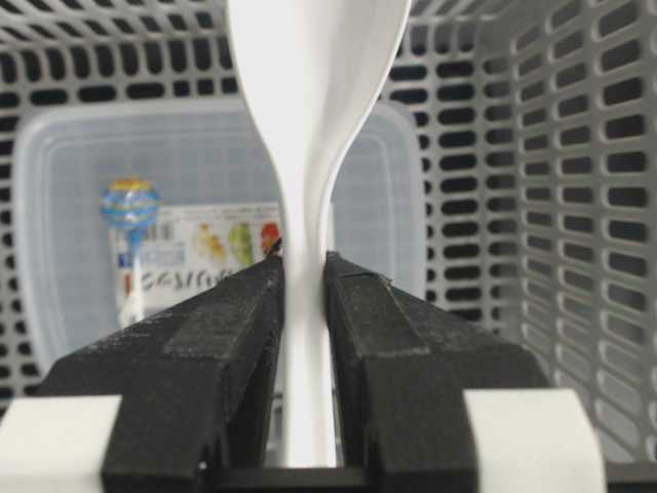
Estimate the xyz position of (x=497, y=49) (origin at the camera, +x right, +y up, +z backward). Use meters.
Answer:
(0.111, 0.118, -0.400)

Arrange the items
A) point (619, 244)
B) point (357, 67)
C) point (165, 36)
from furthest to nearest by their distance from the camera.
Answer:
1. point (165, 36)
2. point (619, 244)
3. point (357, 67)

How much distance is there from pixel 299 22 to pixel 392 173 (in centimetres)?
17.3

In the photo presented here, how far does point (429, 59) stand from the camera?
16.00 inches

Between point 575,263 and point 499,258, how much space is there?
0.07 meters

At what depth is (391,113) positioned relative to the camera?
0.33 metres

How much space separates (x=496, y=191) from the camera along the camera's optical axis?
0.42 m

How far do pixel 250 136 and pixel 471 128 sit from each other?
0.515ft

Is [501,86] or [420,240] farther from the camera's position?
[501,86]

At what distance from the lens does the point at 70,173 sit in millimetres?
331

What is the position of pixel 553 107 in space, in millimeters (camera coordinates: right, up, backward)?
(129, 74, -355)

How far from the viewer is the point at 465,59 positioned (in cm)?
40.9

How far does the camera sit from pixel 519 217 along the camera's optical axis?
40.6 cm

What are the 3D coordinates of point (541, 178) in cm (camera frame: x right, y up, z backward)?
(13.0, 3.7, -37.7)

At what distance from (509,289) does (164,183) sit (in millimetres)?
232

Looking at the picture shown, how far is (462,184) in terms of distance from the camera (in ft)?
1.39

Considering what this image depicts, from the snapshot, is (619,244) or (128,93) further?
(128,93)

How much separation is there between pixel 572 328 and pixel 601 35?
157 millimetres

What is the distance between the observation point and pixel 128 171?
33.2 cm

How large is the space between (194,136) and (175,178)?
0.078 feet

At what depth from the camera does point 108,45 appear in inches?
15.54

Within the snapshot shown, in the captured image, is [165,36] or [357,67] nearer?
[357,67]

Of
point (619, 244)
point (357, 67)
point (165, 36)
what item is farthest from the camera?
point (165, 36)
